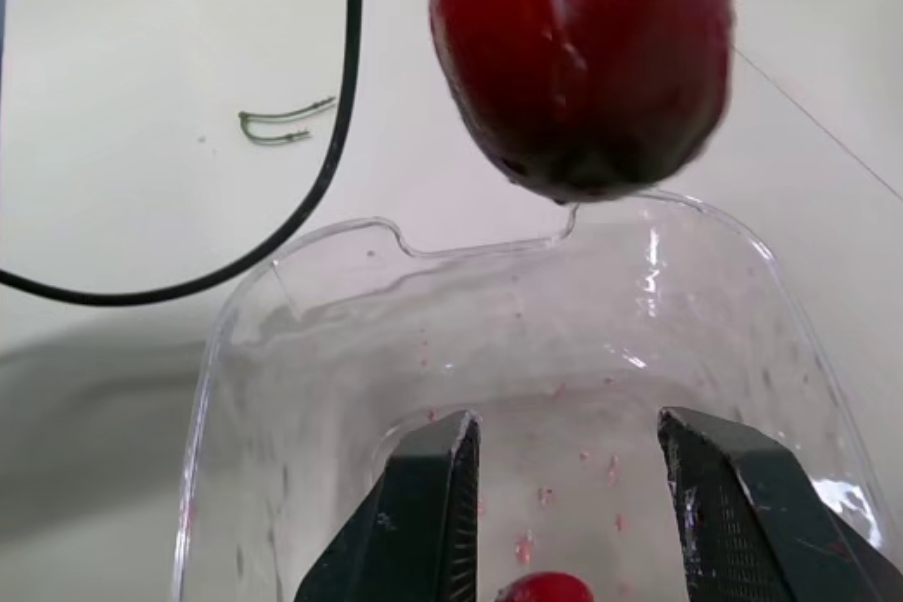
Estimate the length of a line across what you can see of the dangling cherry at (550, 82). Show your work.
Physical size ≈ 2.8 cm
Edges: (447, 82), (730, 82)
Apparent size = 730 - 447 = 283 px
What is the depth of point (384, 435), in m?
0.25
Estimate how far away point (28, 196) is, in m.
0.33
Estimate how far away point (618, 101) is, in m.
0.06
